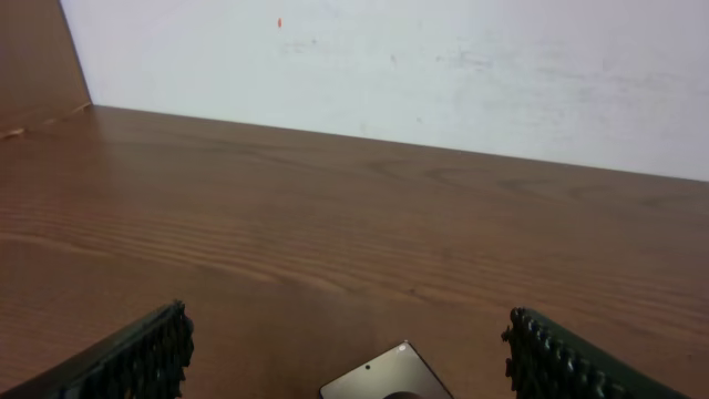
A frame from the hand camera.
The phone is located 0.176 meters from the end effector's fingertips.
